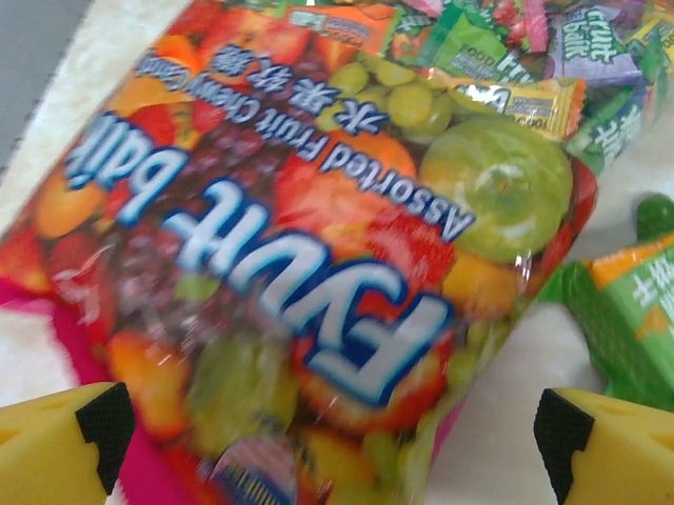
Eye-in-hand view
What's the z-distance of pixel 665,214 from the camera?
Approximately 13.6 cm.
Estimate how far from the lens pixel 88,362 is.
Approximately 14.3 cm.
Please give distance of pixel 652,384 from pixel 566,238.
Approximately 4.7 cm.
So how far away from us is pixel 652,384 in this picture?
Approximately 11.4 cm.
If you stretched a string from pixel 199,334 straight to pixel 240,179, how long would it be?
Approximately 4.9 cm.
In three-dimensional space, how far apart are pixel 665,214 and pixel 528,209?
Approximately 6.2 cm.
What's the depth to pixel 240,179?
Approximately 12.8 cm.
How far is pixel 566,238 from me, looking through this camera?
Approximately 11.9 cm.
